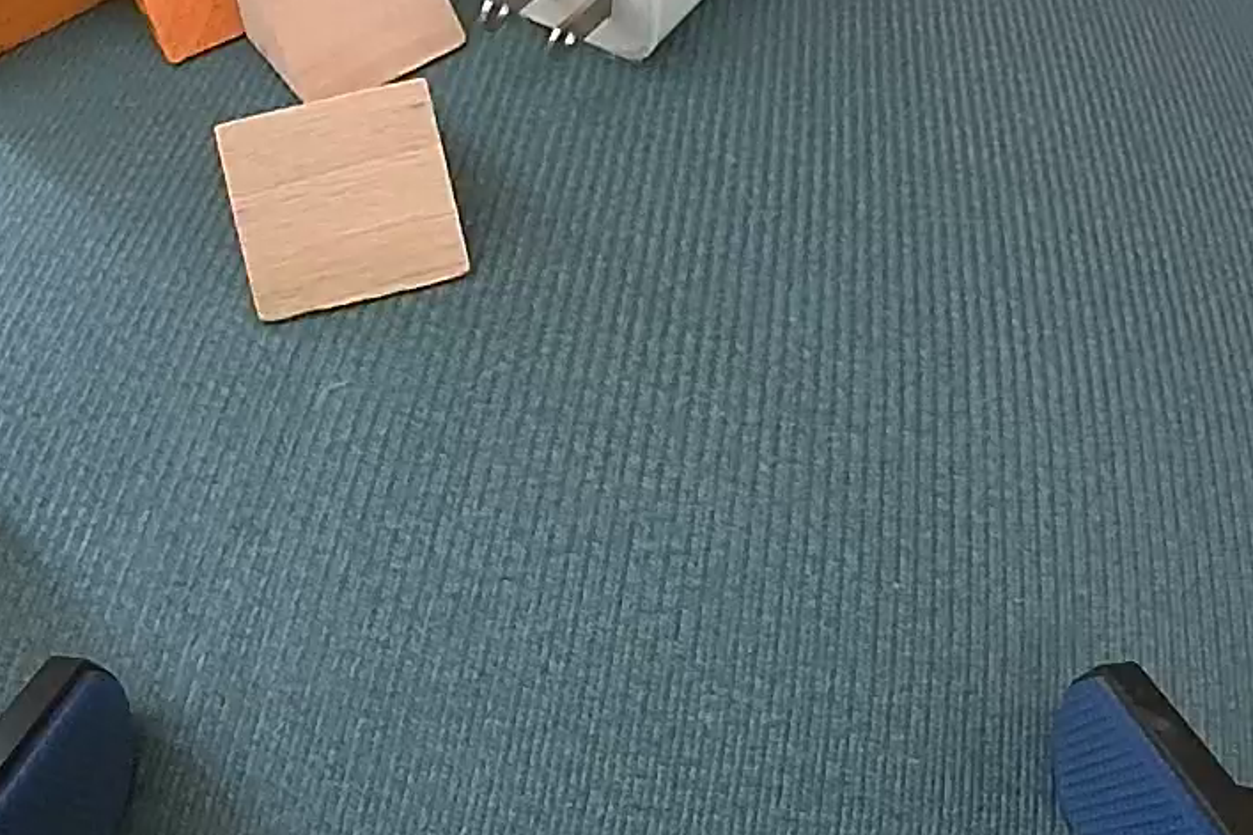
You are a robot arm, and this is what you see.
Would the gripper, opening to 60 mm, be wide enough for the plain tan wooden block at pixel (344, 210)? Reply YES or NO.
YES
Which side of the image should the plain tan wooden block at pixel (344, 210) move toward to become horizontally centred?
Right
